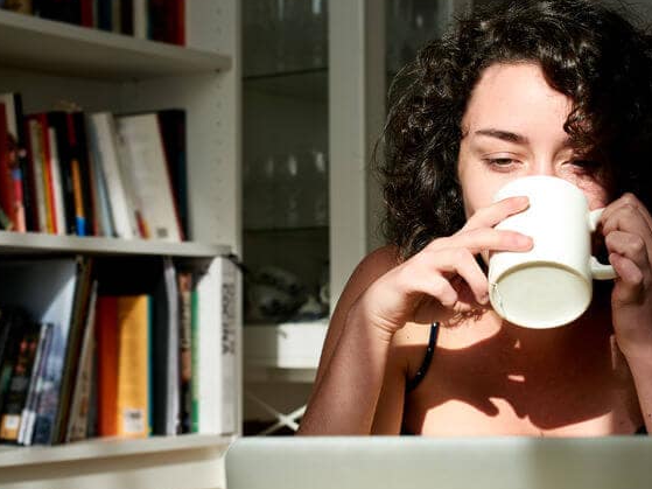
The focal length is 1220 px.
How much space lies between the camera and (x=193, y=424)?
2426mm

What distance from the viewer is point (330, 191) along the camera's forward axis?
2597mm

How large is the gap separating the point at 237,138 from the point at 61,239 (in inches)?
18.7

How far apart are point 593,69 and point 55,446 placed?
147 centimetres

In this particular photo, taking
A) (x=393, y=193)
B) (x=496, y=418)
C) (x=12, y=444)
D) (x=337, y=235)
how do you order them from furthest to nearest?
(x=337, y=235) → (x=12, y=444) → (x=393, y=193) → (x=496, y=418)

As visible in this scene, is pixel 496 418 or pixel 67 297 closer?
pixel 496 418

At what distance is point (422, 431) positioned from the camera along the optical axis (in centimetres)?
101

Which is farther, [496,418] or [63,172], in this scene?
[63,172]

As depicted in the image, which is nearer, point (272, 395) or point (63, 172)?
point (63, 172)

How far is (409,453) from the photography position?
0.42 meters

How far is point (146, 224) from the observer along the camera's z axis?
241 cm

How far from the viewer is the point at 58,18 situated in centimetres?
229

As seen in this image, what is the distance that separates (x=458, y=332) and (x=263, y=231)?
1.60 meters

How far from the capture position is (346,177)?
8.46 feet

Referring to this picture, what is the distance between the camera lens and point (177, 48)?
94.5 inches

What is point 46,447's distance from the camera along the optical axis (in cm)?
214

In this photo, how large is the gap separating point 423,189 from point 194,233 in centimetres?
143

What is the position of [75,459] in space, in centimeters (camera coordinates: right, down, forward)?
(-45, 39, 221)

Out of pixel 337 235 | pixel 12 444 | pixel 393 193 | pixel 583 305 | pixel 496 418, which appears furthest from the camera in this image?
pixel 337 235

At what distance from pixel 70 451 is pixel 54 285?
30 cm

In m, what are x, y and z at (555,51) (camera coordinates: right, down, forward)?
(0.18, -0.15, 0.97)

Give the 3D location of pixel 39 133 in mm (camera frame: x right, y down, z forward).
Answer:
(-519, -201, 2231)

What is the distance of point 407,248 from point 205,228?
55.9 inches
